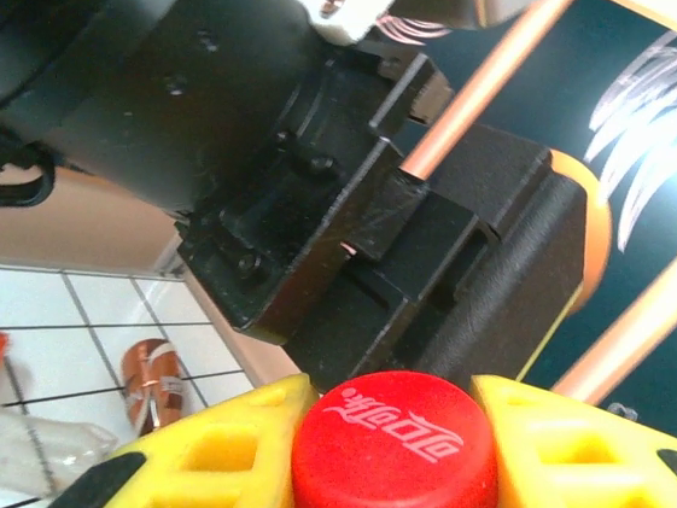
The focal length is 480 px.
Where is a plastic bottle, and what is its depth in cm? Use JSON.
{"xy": [392, 444], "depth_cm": 6.6}
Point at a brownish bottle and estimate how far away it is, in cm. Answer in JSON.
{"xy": [151, 384], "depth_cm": 51.3}
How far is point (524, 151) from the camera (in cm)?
9.7
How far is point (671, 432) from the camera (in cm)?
49.9
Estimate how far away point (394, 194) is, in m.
0.088
